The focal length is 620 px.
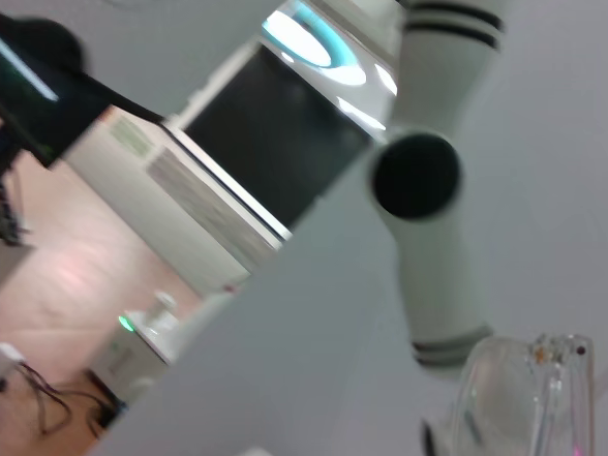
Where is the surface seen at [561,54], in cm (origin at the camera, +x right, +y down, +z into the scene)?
(28.0, -18.9, 68.0)

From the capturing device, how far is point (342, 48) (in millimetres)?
2971

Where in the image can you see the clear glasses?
[517, 401]

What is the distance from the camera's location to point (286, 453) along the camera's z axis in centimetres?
70.3

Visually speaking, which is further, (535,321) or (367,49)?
(367,49)

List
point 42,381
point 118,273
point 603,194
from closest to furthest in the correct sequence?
1. point 603,194
2. point 42,381
3. point 118,273

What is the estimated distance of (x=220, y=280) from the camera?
9.684 feet

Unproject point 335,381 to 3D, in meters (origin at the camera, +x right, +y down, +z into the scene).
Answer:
(0.035, 0.170, 0.697)

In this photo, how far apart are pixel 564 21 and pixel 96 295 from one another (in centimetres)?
186.2

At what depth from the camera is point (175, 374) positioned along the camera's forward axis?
74.8 cm

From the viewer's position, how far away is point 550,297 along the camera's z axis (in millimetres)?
652

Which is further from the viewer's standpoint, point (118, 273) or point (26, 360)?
point (118, 273)

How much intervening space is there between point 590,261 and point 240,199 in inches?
96.58

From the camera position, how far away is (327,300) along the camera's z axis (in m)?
0.71

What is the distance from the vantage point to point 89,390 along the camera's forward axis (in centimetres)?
171.6

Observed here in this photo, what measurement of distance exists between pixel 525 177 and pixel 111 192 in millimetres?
2703

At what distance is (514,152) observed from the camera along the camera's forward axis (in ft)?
2.23

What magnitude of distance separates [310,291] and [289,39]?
2.52m
